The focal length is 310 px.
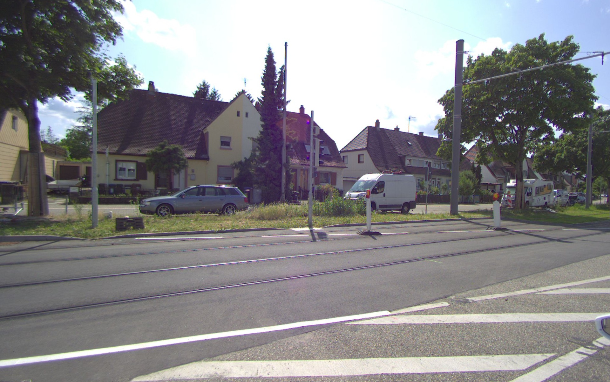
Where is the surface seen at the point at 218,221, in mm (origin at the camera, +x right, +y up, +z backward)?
(-3105, -928, -10870)

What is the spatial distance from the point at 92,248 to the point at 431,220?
13.4 meters

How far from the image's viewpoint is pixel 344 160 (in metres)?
42.3

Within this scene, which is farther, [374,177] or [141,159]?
[141,159]

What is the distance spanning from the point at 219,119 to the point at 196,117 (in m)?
3.05

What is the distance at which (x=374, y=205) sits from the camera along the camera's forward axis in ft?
58.3

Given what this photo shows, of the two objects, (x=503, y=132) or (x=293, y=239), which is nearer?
(x=293, y=239)

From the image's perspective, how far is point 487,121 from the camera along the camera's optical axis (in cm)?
2380

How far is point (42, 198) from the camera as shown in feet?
38.1

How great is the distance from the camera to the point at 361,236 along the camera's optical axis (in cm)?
969

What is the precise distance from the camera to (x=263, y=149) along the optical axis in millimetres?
24826

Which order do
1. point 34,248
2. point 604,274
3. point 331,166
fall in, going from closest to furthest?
point 604,274 → point 34,248 → point 331,166

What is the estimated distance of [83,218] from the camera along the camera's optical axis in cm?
1041

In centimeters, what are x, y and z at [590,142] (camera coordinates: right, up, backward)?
(3289, 566, -3631)

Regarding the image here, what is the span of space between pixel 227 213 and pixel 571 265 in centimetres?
1114

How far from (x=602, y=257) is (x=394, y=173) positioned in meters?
12.6

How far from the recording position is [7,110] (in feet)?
74.5

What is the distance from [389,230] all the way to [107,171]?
22.5 meters

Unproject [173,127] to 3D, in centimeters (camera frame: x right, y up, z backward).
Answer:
(-1181, 561, -2763)

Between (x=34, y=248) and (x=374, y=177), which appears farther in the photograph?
(x=374, y=177)

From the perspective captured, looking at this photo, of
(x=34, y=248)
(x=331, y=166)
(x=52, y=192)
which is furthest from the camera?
(x=331, y=166)

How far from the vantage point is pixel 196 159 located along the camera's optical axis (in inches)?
1070

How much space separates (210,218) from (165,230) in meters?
2.37
